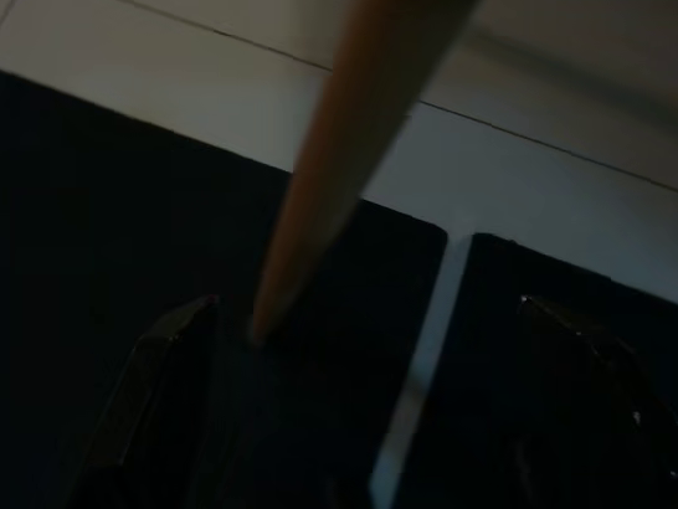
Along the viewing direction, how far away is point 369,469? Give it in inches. 20.8
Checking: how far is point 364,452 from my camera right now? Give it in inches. 20.9
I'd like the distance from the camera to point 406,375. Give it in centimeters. 55.5
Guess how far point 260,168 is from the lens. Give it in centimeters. 59.4
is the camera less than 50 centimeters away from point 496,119 No
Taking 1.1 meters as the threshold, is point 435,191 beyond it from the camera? No
